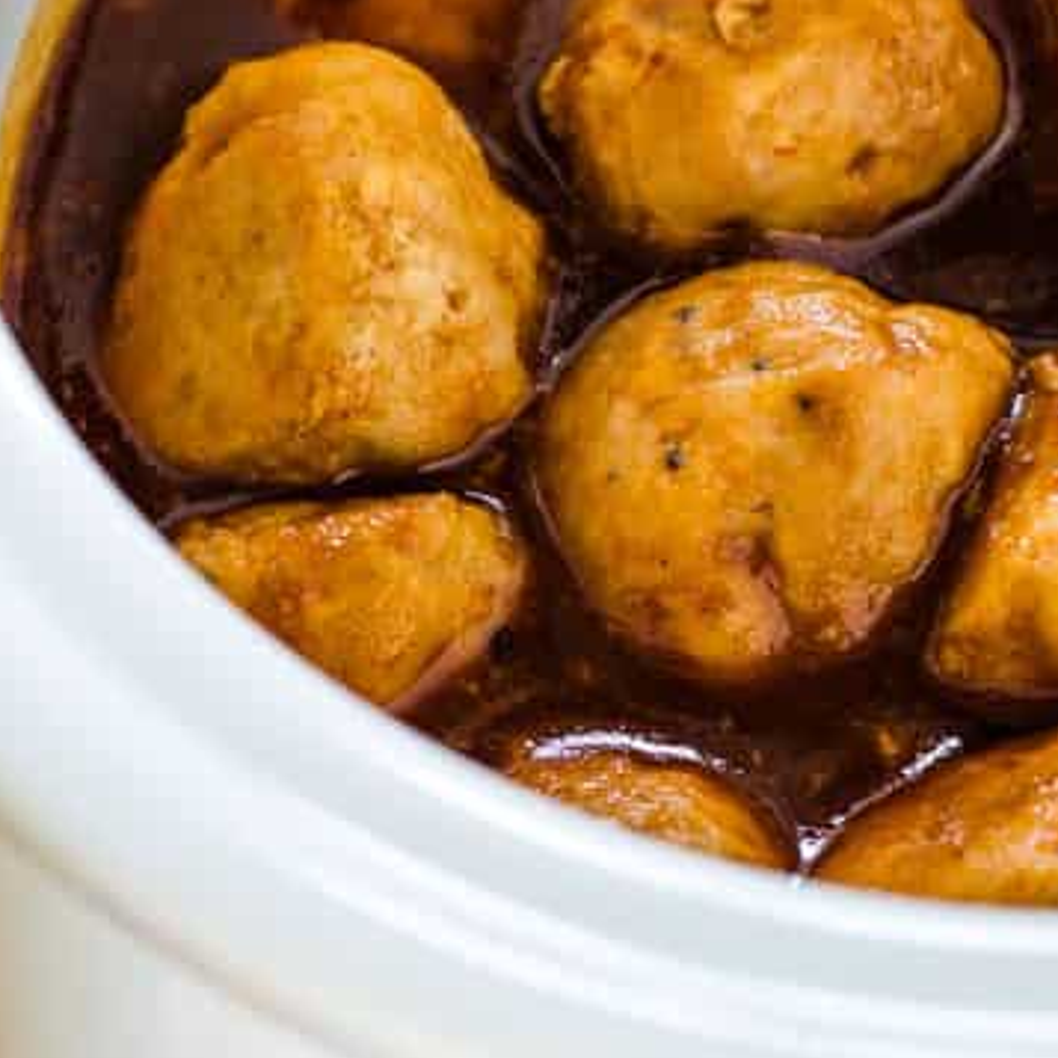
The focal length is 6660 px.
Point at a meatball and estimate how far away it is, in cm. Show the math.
Location: (763, 463)
Endpoints: (573, 567), (997, 333)
Span in pixels = √((997 - 573)² + (567 - 333)²) = 484 px
Real span ≈ 4.0 cm
Distance from the camera = focal length × real span / span in pixels = 6660 × 4.0 / 484 = 55.0 cm
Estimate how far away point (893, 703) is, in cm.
55.5
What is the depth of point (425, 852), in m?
0.469
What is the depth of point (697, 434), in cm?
55.1
